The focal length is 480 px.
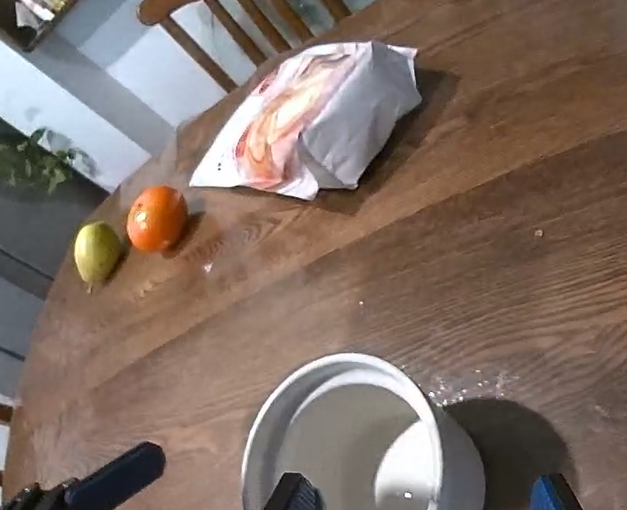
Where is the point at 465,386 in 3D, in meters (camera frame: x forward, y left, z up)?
(0.196, -0.066, -0.057)

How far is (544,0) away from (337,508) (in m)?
0.382

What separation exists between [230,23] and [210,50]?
0.823 feet

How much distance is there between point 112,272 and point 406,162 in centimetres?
37.1

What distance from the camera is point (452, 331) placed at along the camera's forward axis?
0.214 metres

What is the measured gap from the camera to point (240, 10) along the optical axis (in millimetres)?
1097

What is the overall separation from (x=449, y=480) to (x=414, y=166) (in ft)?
0.674

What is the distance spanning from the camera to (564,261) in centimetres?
19.7

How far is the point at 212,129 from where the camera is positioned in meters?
0.530

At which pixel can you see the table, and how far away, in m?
[621,232], 0.185 m

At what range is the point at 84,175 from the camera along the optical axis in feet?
4.828

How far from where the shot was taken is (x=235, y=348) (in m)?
0.308

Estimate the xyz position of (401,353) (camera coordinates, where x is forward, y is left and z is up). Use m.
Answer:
(0.226, -0.043, -0.048)

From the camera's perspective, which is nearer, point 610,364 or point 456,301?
point 610,364

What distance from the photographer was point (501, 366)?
0.190 m

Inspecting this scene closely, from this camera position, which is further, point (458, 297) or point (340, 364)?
point (458, 297)

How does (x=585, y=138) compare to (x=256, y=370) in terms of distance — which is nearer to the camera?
(x=585, y=138)

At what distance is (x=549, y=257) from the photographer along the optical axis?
20.2 centimetres

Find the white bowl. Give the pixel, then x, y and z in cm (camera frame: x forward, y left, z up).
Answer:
(365, 472), at (19.3, -2.1, -9.5)
